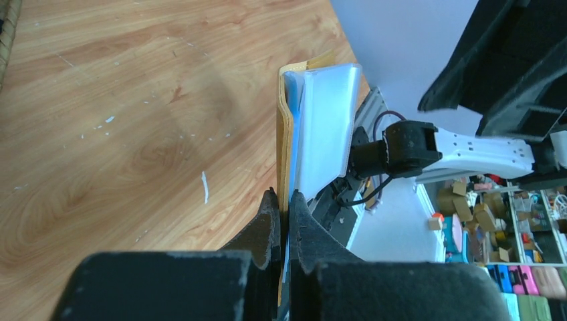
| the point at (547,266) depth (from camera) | 3300 millimetres |
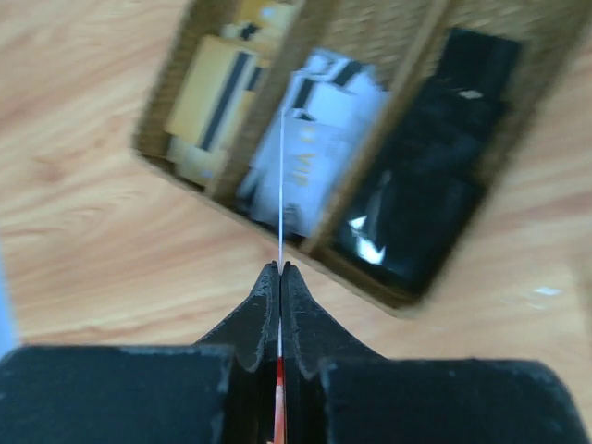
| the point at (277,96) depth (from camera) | 309 millimetres |
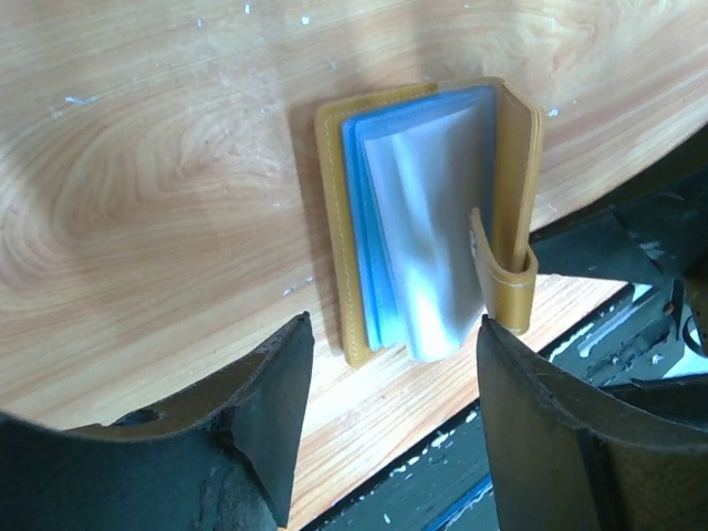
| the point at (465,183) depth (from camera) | 159 millimetres |
